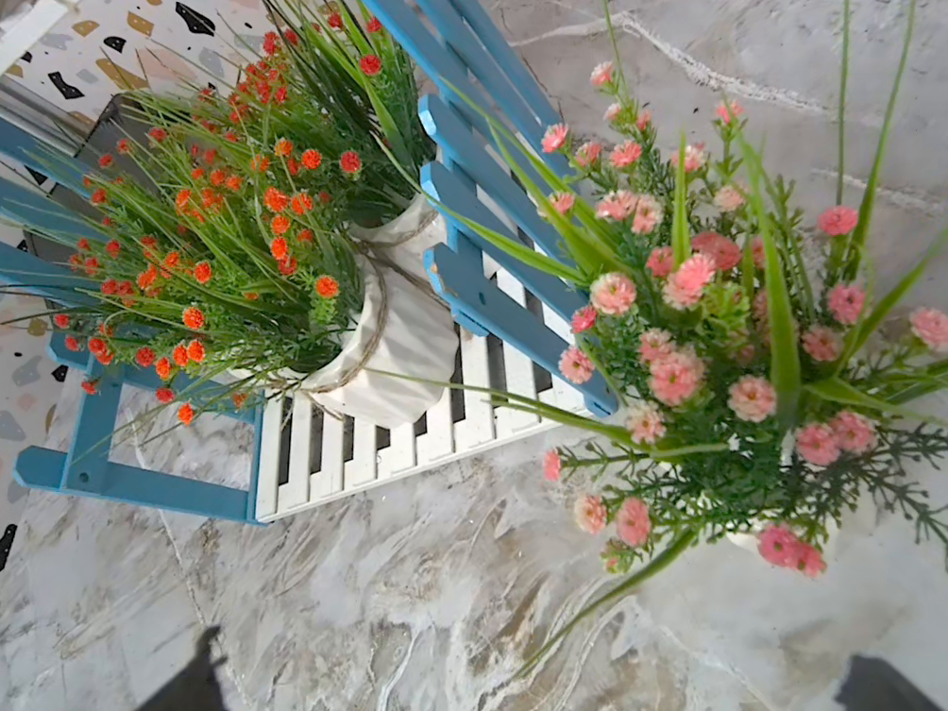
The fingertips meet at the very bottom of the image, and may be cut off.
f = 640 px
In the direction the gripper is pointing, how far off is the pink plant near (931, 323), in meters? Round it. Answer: Around 0.08 m to go.
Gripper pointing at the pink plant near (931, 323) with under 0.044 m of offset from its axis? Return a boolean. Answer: false
